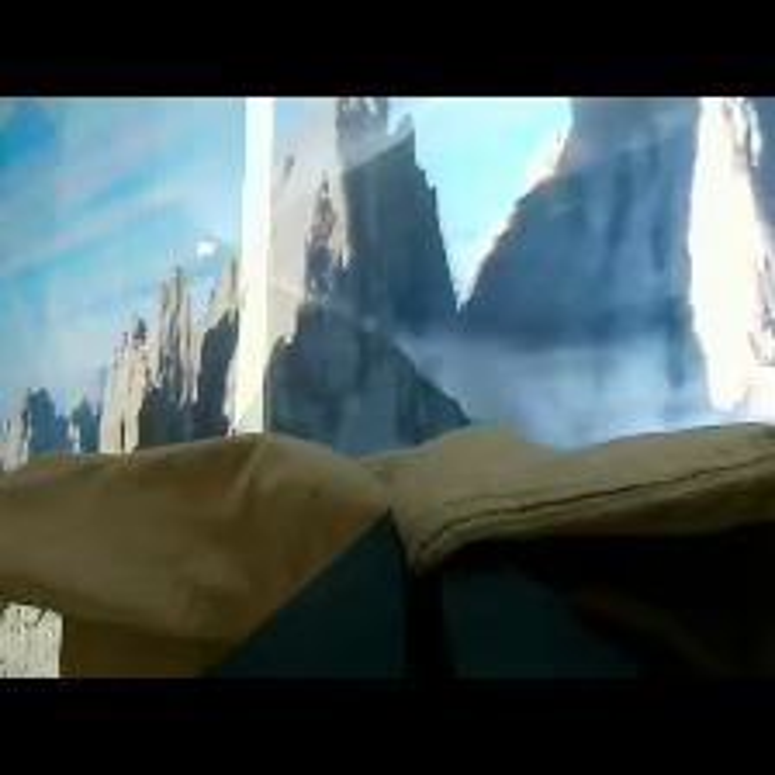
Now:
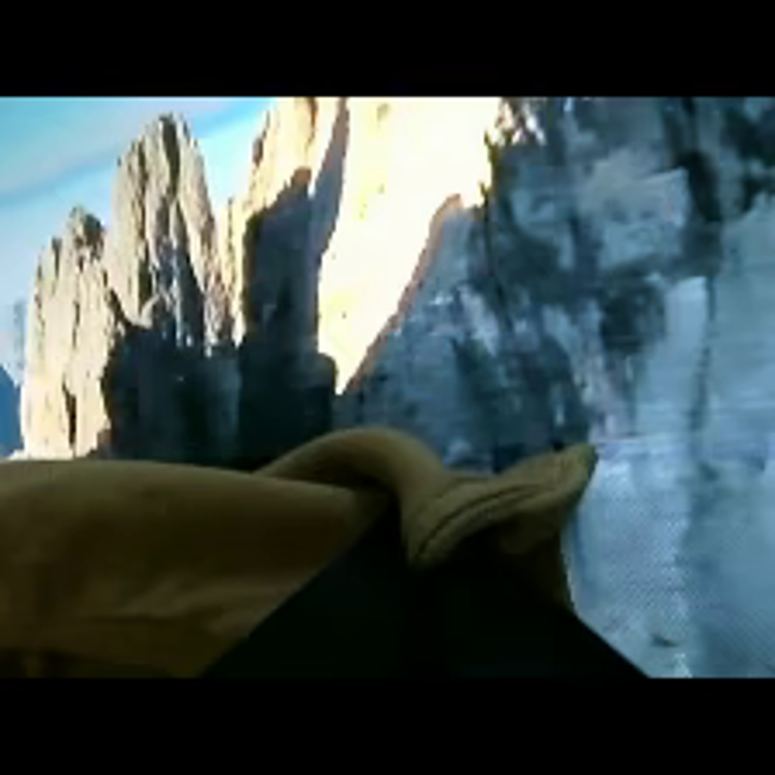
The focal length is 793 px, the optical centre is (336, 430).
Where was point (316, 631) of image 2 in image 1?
on the gripper
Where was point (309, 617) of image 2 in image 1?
on the gripper
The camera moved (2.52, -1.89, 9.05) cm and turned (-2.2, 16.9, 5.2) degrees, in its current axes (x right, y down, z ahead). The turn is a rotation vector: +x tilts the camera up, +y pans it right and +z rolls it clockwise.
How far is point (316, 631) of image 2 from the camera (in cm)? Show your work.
Same point in image 1: it moves with the camera, so can't triangulate
Estimated depth ≈ 11.0 cm
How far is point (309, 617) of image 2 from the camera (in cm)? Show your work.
Same point in image 1: it moves with the camera, so can't triangulate
Estimated depth ≈ 11.4 cm
